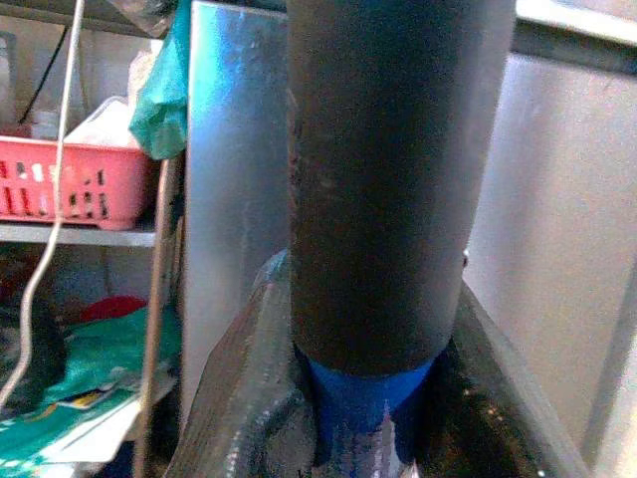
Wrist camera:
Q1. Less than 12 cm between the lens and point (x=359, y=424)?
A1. yep

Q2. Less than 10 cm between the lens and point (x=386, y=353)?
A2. yep

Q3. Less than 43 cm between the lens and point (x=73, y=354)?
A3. nope

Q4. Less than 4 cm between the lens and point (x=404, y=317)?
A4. nope

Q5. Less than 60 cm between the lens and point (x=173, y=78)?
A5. yep

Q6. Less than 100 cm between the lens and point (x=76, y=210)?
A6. yep

